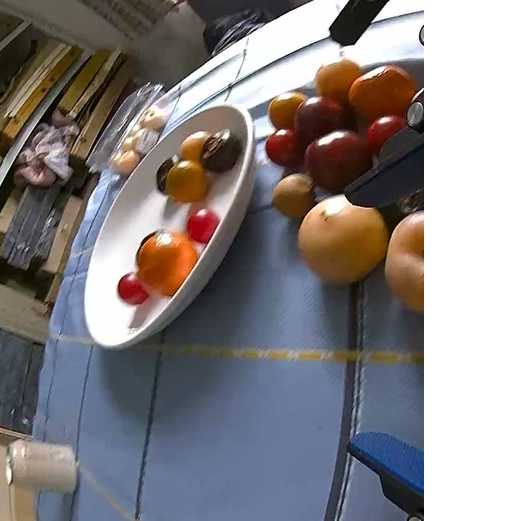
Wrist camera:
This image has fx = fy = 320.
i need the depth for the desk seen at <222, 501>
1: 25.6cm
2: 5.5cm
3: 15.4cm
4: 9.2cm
3
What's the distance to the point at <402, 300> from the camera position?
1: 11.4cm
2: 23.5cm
1
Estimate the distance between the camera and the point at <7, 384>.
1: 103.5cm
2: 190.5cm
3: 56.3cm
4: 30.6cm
1
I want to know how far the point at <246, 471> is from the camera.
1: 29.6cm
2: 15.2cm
2
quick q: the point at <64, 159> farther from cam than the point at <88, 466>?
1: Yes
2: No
1
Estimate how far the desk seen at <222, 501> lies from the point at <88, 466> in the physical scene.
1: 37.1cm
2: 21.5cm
2
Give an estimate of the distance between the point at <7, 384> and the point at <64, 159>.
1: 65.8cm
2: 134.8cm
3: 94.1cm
3
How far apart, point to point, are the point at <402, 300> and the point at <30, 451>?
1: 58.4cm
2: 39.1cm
2
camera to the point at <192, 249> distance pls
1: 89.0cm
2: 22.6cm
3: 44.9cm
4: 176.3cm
2
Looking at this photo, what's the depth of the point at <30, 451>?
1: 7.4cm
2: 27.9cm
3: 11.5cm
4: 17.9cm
2
